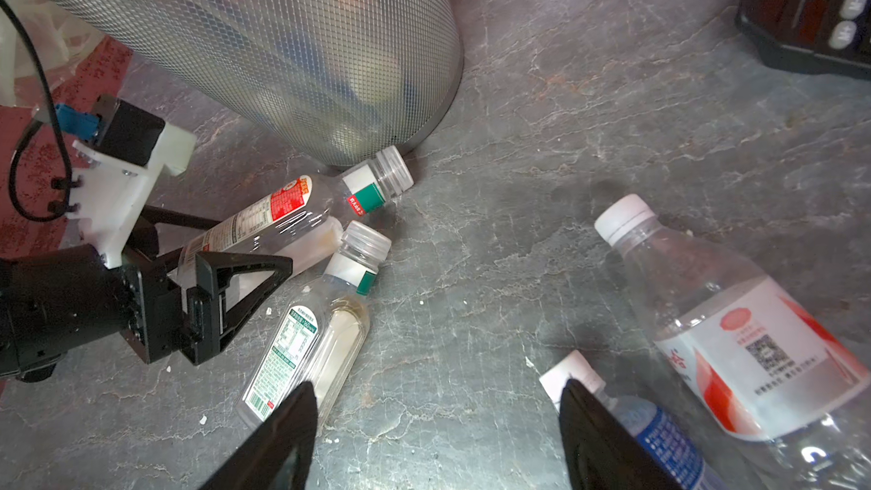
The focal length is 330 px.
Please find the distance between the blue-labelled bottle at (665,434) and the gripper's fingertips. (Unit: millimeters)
approximately 143 millimeters
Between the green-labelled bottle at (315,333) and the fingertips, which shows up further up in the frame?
the green-labelled bottle at (315,333)
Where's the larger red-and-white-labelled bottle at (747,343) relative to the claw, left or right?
right
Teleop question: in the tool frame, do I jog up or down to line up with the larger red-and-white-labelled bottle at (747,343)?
down
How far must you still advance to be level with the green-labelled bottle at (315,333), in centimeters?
approximately 11.7 centimeters
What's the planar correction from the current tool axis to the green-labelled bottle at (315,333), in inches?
left: 3.3 inches; down: 3.8 inches
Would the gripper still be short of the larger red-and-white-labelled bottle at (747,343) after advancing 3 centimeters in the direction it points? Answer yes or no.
yes
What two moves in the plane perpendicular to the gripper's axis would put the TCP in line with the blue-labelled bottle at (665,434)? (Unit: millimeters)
right: 115 millimeters; down: 77 millimeters
